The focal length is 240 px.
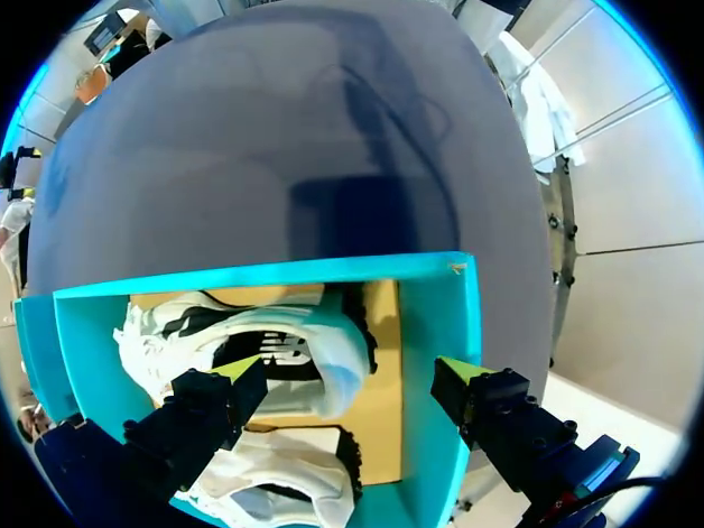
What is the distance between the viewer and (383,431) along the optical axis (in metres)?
0.223

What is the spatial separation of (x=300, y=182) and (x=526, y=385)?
0.252 metres

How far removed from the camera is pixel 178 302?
0.193 metres

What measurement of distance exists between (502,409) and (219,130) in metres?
0.367

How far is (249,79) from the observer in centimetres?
24.6

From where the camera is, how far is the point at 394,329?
23.0 centimetres

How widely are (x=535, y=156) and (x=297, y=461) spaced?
1568 mm

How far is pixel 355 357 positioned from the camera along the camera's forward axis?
131 millimetres

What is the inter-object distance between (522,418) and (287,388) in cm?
17.2

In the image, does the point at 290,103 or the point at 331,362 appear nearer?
the point at 331,362

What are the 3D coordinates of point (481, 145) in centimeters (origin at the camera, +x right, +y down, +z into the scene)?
(17.2, -15.9, 25.3)

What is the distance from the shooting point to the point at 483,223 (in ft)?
0.807

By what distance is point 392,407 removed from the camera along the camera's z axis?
8.86 inches

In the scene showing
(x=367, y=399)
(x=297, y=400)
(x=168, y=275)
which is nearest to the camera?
(x=168, y=275)

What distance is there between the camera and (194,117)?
0.240 metres

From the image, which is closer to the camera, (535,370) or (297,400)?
(297,400)

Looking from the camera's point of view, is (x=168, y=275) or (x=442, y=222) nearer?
(x=168, y=275)

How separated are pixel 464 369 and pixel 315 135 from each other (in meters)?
0.267

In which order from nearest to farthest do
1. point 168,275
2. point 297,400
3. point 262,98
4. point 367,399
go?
point 168,275
point 297,400
point 367,399
point 262,98

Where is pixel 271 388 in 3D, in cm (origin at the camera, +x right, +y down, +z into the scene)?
(-6.8, 10.5, 17.3)

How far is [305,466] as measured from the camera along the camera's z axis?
15.5 centimetres

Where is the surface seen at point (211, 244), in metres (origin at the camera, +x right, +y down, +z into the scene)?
(-0.158, -0.022, 0.234)

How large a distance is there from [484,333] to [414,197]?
177 mm
